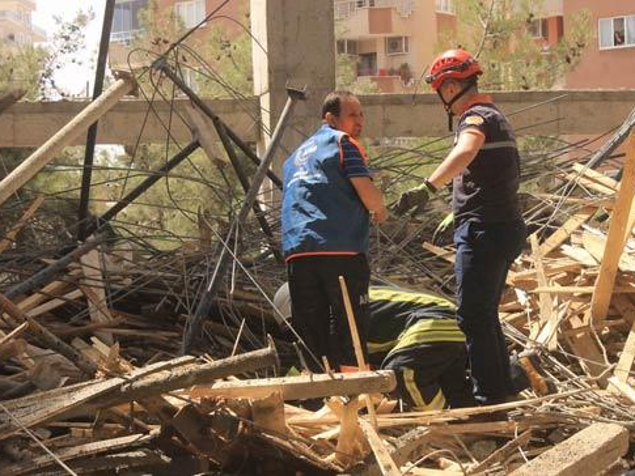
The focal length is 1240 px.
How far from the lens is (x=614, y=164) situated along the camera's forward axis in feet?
35.5

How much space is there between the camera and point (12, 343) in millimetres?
4907

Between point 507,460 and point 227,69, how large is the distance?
1718 centimetres

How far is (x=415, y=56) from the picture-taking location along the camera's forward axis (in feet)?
148

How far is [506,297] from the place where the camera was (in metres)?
7.61

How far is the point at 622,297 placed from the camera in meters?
7.09

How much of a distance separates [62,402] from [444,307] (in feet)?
7.18

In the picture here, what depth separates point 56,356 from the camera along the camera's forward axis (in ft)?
19.5

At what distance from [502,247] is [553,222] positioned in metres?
2.96

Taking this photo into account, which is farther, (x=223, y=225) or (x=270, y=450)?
(x=223, y=225)

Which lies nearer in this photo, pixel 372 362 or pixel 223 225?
pixel 372 362

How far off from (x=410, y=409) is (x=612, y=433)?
1.28 metres

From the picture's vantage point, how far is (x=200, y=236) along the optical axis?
8.54m

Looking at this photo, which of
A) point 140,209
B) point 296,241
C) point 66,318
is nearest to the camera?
point 296,241

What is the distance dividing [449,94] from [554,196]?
283 cm

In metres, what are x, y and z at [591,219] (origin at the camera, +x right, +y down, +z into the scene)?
(1.81, -0.13, 8.24)

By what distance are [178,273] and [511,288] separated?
2099 millimetres

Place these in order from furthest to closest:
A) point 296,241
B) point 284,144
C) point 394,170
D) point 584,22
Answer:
point 584,22 → point 284,144 → point 394,170 → point 296,241

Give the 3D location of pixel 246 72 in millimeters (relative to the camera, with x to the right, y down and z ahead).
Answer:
(-1216, -2848, 21412)

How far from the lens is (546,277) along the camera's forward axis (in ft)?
24.3

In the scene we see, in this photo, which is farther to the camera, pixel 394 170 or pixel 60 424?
pixel 394 170

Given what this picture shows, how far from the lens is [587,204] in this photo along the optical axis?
8157mm

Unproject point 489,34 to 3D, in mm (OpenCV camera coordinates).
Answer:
(3427, -4068, 24861)
